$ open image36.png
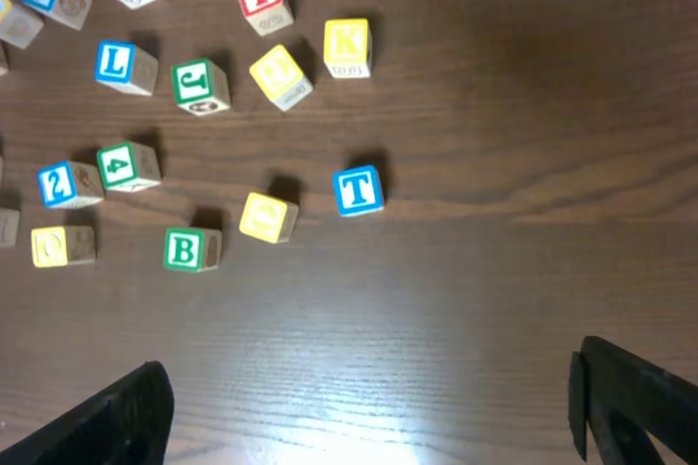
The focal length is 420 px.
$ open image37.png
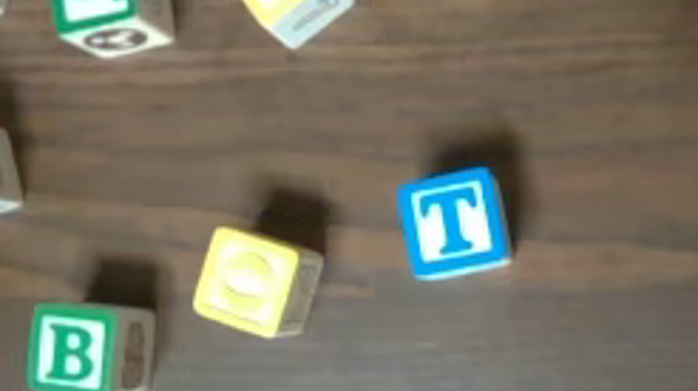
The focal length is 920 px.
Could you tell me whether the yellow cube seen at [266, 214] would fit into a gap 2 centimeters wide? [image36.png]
No.
